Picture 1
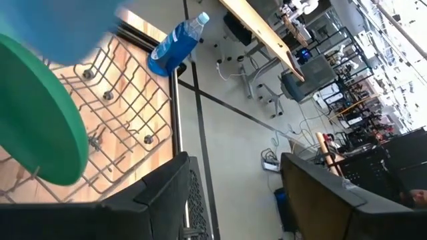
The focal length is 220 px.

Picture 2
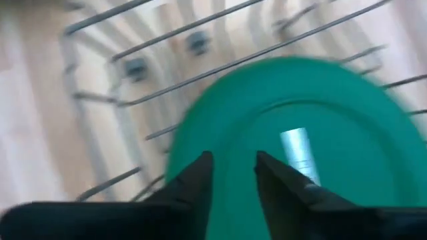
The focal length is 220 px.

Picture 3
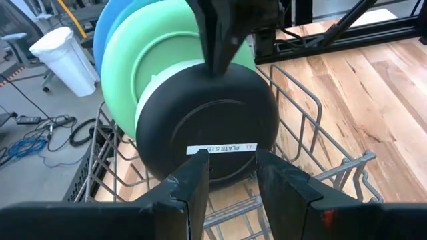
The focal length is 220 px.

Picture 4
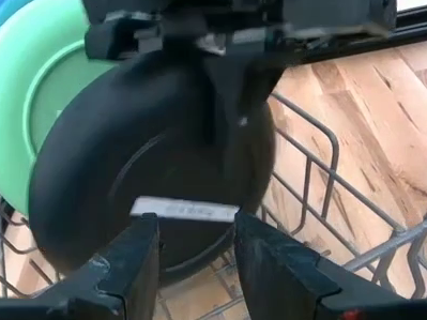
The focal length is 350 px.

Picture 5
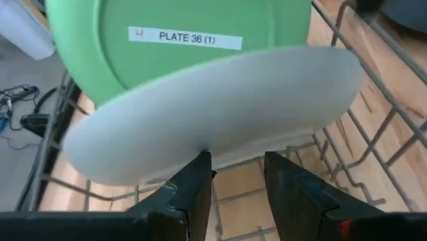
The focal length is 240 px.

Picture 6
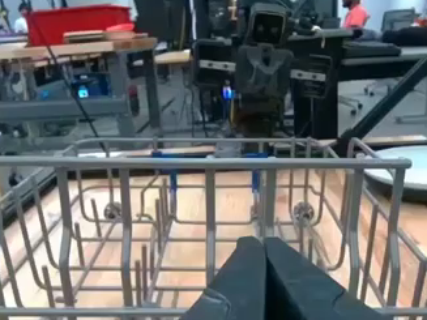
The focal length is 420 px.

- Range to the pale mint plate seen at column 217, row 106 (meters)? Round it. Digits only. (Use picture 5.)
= 0.1
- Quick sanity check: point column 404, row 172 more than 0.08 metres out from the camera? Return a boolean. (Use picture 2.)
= true
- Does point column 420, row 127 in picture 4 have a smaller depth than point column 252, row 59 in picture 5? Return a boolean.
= false
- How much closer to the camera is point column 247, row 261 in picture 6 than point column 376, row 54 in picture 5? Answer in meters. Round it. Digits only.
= 0.2
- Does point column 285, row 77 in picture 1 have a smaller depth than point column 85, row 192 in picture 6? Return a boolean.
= false
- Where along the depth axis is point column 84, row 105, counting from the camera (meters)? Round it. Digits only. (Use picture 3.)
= 2.3
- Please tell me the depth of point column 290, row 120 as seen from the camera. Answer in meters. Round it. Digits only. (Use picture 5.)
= 0.1
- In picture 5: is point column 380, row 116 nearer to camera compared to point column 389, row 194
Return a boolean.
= false
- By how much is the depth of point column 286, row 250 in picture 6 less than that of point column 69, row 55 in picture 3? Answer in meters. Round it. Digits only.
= 2.0
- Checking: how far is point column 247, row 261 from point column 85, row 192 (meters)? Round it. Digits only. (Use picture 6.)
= 0.6
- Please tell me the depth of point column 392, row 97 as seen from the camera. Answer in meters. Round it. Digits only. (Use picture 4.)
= 0.5
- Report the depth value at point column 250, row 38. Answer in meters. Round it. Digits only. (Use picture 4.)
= 0.2
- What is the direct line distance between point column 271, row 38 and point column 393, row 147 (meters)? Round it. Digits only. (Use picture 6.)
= 0.3
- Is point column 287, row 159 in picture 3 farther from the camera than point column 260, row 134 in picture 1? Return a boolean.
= false
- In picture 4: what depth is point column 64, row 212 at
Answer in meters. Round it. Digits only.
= 0.2
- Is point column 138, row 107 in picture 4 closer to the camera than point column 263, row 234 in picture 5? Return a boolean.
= true
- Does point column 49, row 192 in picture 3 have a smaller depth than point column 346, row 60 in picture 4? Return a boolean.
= false
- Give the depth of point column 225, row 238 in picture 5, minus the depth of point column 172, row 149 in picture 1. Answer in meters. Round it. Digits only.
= -0.4
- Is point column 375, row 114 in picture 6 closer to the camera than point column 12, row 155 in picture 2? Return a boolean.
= false
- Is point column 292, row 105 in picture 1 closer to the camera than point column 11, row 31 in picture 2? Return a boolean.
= false
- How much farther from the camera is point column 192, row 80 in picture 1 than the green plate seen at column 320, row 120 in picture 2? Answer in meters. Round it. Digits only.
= 2.3
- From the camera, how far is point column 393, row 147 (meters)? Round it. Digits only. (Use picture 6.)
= 0.8
